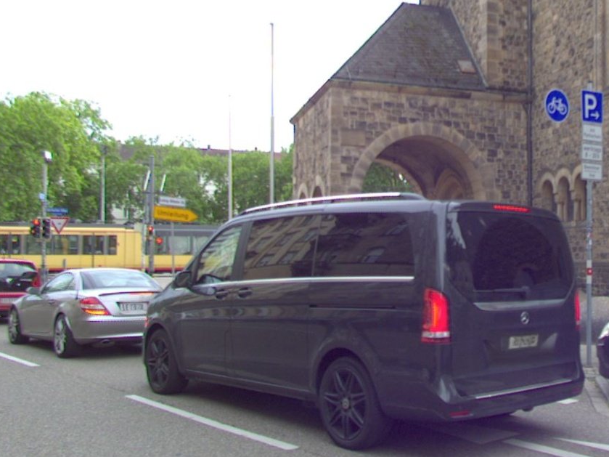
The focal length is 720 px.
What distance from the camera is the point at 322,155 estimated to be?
24.1 meters

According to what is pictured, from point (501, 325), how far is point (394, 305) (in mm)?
770

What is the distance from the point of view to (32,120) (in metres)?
74.8

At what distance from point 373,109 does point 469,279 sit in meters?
19.0

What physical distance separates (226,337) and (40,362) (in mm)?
5457

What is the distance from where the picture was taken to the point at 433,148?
25543 millimetres

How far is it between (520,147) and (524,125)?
0.82 meters

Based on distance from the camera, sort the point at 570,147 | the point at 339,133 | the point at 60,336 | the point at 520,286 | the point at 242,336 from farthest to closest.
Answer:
the point at 339,133
the point at 570,147
the point at 60,336
the point at 242,336
the point at 520,286

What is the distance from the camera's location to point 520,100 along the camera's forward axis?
79.4 feet

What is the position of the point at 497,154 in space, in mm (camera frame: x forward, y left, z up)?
(24097, -6626, 2470)

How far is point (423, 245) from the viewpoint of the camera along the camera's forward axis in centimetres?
493

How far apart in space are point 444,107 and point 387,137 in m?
2.31

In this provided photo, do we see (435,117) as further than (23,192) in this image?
No

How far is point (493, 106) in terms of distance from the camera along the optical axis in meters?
24.2

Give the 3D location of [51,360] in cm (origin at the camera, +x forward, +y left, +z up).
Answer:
(1142, 360, -188)

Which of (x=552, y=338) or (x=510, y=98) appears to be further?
(x=510, y=98)

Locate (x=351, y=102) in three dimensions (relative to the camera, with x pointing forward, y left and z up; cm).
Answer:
(2327, -158, 391)

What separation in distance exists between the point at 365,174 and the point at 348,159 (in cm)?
73

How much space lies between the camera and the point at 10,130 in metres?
69.9

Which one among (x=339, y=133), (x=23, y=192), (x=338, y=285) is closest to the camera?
(x=338, y=285)

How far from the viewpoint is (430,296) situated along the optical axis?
15.7 ft

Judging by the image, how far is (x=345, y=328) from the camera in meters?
5.40

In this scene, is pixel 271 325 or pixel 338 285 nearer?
pixel 338 285
